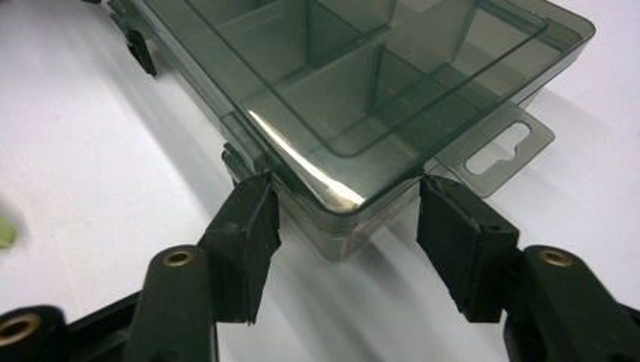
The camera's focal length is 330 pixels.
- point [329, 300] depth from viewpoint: 116 millimetres
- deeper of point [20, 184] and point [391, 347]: Point [20, 184]
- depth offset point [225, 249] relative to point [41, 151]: -87 millimetres
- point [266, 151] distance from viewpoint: 100 millimetres
